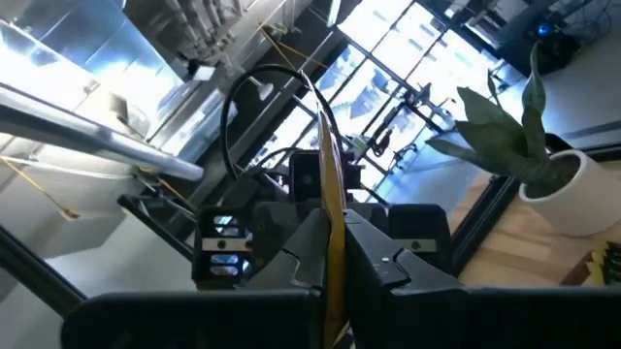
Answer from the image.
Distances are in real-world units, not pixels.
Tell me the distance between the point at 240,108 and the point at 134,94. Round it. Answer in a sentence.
The estimated distance from the point at 134,94 to the point at 240,108 is 1.6 meters.
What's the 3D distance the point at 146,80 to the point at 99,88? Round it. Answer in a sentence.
The 3D distance between the point at 146,80 and the point at 99,88 comes to 0.4 meters.
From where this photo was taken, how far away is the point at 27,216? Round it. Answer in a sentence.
The depth at the point at 27,216 is 2.8 meters.
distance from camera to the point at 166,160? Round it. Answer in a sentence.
From the lens, the point at 166,160 is about 3.2 meters away.
